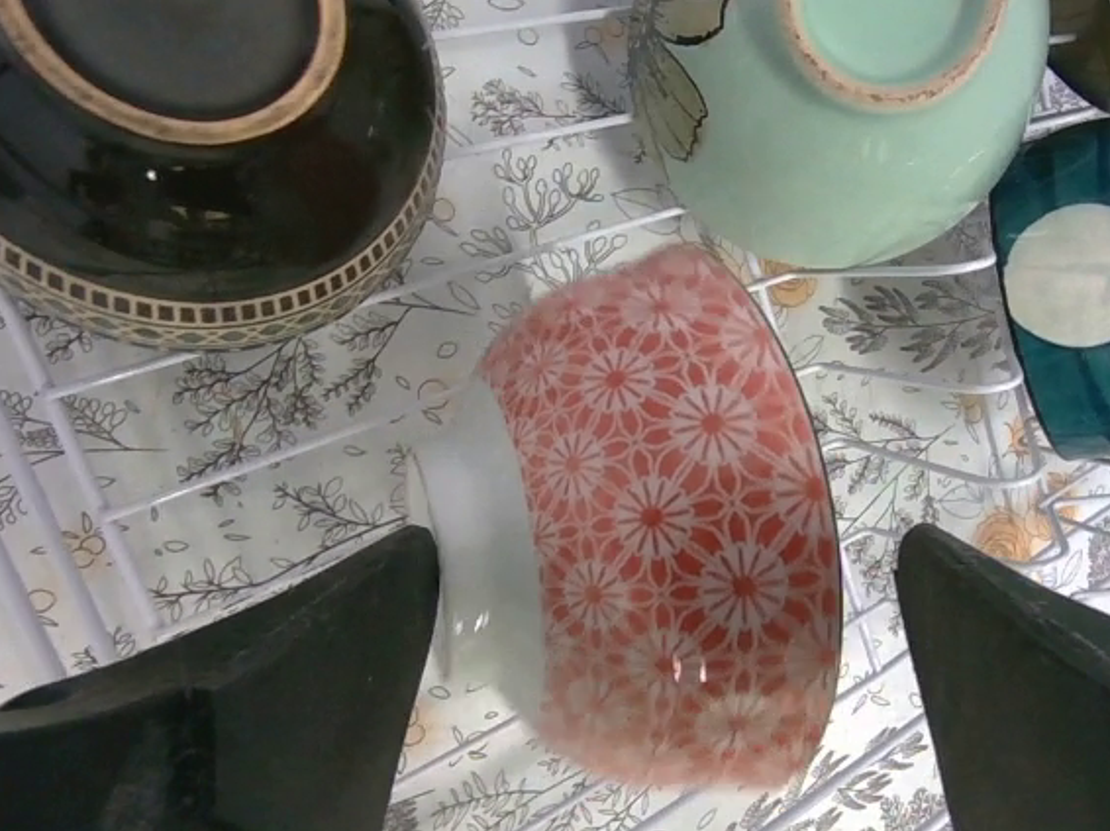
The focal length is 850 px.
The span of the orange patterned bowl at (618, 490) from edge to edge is 64 mm.
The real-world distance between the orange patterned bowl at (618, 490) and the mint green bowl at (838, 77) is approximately 117 mm.
